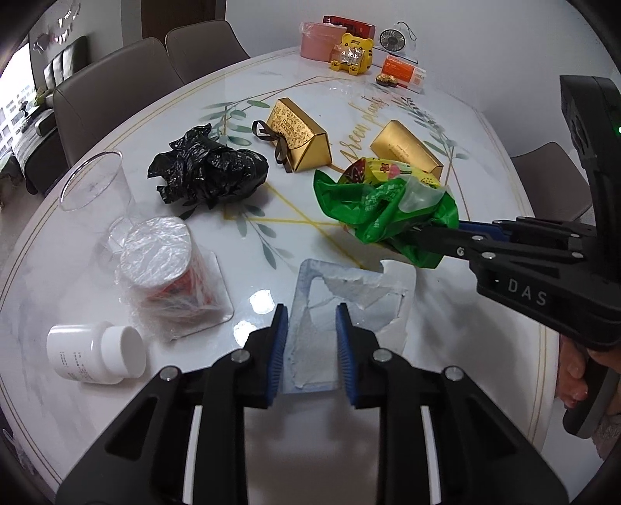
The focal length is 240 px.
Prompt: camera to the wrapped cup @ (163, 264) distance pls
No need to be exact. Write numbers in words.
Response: eleven centimetres

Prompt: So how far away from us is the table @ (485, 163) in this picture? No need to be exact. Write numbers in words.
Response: thirty-eight centimetres

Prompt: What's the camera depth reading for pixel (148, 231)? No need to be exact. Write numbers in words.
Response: twelve centimetres

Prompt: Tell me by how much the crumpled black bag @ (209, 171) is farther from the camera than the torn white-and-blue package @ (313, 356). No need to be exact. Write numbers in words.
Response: seven centimetres

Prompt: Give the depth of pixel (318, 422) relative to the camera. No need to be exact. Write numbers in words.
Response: thirteen centimetres

